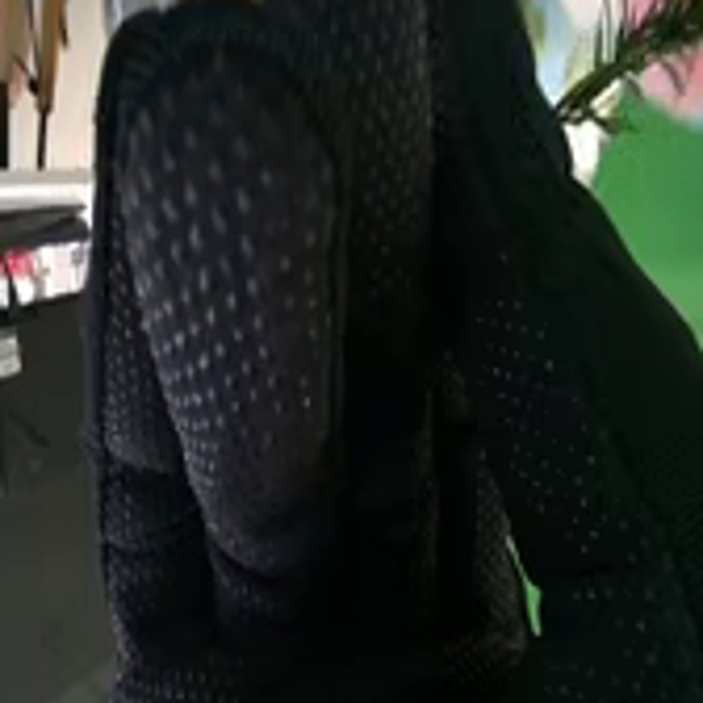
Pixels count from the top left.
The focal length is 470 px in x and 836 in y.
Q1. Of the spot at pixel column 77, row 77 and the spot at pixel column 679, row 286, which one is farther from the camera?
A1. spot at pixel column 77, row 77

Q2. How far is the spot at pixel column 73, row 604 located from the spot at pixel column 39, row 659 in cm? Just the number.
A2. 6.2

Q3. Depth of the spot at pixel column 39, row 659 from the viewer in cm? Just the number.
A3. 68.1

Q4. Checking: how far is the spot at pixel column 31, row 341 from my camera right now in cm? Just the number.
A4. 68.0

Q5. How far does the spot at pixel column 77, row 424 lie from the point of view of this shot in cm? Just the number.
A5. 73.4

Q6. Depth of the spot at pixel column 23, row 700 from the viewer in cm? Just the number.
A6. 66.2

